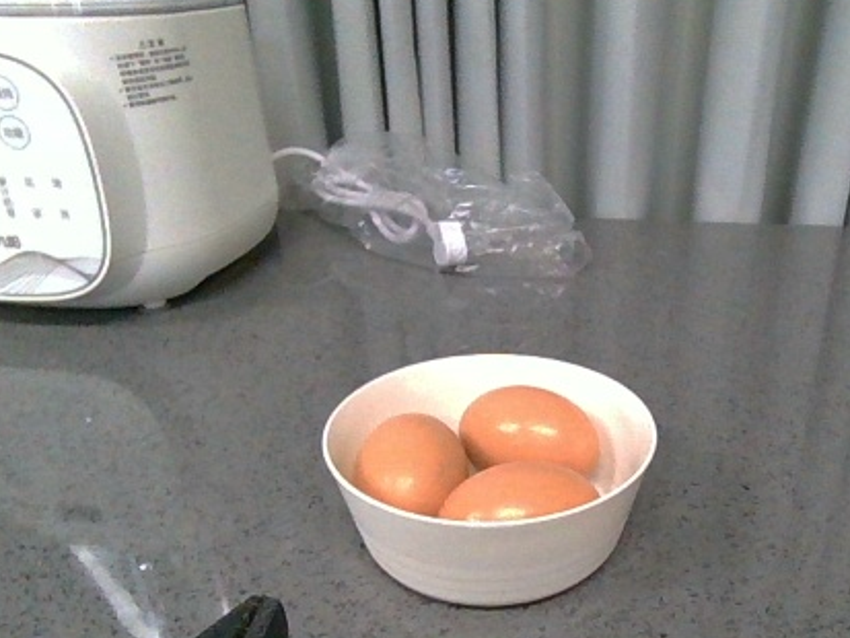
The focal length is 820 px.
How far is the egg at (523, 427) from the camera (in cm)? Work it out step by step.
Actual size ~ 5.3 cm
Edges: (459, 424), (595, 432)
Size in the image = sqrt((595 - 459)**2 + (432 - 424)**2) = 136 px
Distance from the camera = focal length * actual size / size in the image = 820 * 5.3 / 136 = 32.0 cm
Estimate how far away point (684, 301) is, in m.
0.54
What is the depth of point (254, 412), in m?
0.40
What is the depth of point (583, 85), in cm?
67.3
